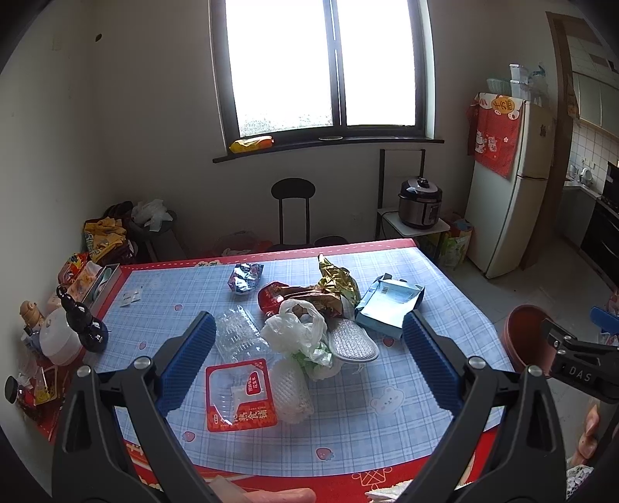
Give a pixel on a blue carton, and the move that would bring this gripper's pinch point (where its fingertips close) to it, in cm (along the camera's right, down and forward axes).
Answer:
(389, 306), offset (18.4, 9.9, 39.2)

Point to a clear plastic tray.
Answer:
(236, 333)

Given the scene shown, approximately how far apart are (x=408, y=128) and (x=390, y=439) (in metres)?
1.828

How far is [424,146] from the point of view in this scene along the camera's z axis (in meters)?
1.452

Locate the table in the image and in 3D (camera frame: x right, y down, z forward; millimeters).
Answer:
(443, 282), at (361, 92, 570)

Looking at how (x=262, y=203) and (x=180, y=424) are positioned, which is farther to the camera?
(x=262, y=203)

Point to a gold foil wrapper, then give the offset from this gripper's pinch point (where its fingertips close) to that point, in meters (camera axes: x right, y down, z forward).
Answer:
(337, 283), offset (0.060, 0.042, 0.398)

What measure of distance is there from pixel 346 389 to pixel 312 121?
1475 mm

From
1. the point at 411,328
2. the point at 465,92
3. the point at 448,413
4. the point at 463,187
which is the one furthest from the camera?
the point at 463,187

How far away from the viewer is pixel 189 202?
1.344m

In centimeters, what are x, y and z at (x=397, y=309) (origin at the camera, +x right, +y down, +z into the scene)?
(19.8, 13.9, 50.7)

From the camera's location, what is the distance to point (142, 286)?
2.200 feet

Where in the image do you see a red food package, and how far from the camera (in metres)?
(240,395), 0.354 metres

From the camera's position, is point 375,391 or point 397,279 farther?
point 397,279

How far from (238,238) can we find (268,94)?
0.945 m

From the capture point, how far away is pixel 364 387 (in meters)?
0.391

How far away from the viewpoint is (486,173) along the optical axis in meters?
1.318

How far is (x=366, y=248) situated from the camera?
757mm

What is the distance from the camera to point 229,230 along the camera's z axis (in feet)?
4.970

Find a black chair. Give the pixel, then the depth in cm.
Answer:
(293, 188), 127.4 cm

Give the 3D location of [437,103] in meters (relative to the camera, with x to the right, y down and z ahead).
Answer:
(0.907, -1.033, 1.285)

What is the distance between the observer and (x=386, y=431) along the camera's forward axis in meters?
0.310

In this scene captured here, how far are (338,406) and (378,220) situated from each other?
1.506m
